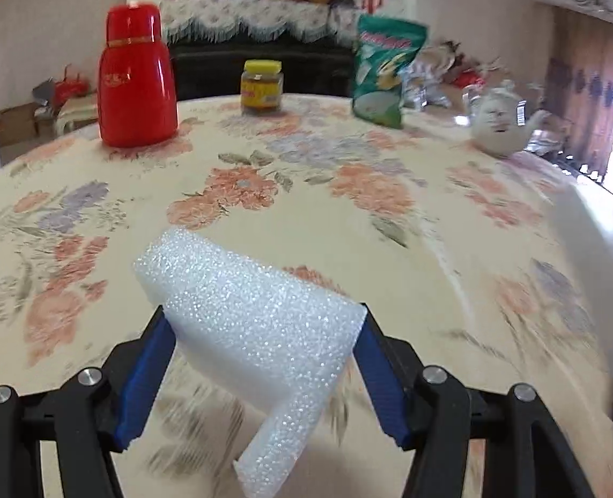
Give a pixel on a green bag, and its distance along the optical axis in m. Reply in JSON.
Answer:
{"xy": [385, 72], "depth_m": 0.599}

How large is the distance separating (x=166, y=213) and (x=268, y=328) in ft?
0.83

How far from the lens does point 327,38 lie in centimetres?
219.7

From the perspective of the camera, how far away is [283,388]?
0.09m

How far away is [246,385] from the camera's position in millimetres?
92

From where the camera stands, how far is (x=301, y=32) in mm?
2082

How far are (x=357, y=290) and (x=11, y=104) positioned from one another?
4291 mm

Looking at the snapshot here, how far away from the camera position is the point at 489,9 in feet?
9.73

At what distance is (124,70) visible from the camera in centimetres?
38.1

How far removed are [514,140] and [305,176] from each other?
496 mm

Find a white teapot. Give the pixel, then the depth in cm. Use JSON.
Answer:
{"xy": [501, 123], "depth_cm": 56.9}

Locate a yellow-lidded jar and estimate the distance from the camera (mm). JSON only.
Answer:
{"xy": [262, 87], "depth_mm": 596}

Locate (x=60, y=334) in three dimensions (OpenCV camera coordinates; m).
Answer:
(-0.164, 0.062, 0.174)

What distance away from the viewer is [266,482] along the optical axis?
0.07m

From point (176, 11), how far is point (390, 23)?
180.8 centimetres

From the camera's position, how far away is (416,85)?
227.0 cm

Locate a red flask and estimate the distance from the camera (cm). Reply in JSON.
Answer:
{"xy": [137, 78], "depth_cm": 39.5}

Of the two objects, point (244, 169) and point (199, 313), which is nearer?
point (199, 313)

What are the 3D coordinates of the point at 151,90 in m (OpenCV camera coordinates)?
(-0.228, -0.238, 0.418)

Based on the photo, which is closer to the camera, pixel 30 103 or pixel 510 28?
pixel 30 103

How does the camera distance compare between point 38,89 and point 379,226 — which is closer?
point 379,226
